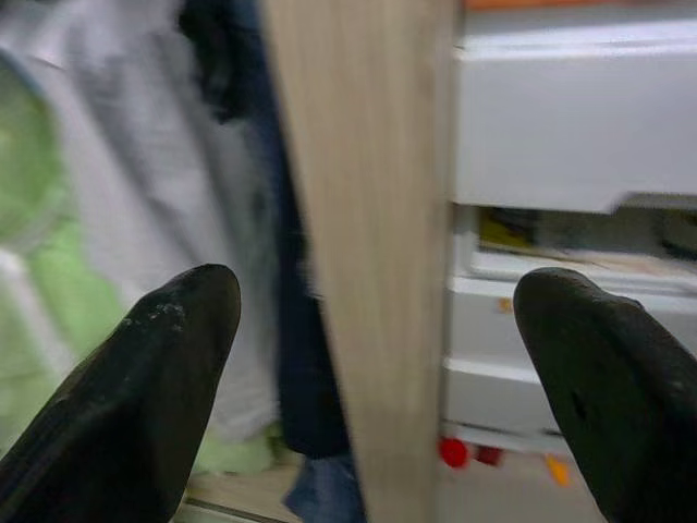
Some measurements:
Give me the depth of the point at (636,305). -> Approximately 7.3 cm.
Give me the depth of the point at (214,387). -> Approximately 8.7 cm.
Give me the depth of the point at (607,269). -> Approximately 49.7 cm.
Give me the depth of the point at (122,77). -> Approximately 32.2 cm.
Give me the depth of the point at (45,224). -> Approximately 46.9 cm.
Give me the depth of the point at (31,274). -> Approximately 46.7 cm.
